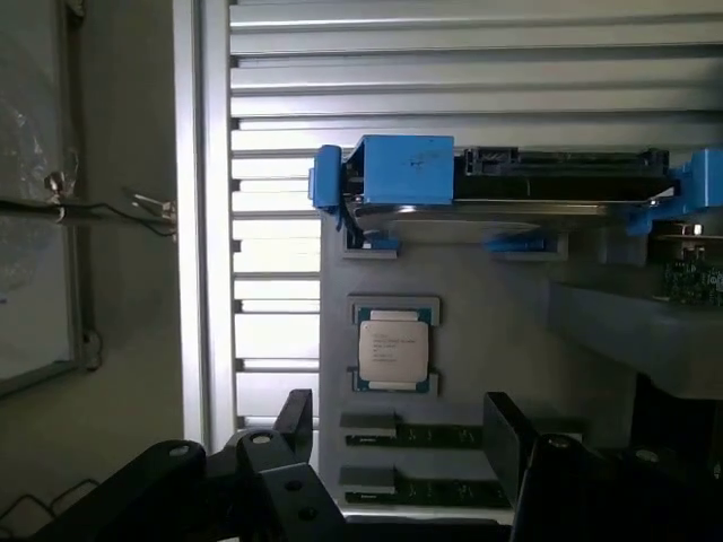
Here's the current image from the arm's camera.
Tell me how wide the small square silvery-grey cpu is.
4.1cm

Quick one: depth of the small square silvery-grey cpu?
27.0cm

